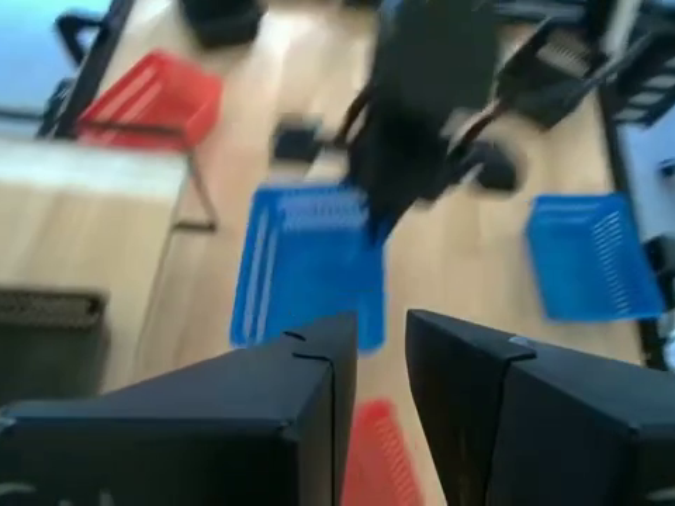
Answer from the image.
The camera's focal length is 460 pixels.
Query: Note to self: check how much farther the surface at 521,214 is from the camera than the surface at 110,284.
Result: 0.247 metres behind.
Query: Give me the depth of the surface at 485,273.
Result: Estimated at 0.560 metres.
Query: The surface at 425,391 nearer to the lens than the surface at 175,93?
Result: Yes
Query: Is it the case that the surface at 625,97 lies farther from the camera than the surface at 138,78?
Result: Yes
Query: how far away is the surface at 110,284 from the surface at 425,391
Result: approx 0.328 metres
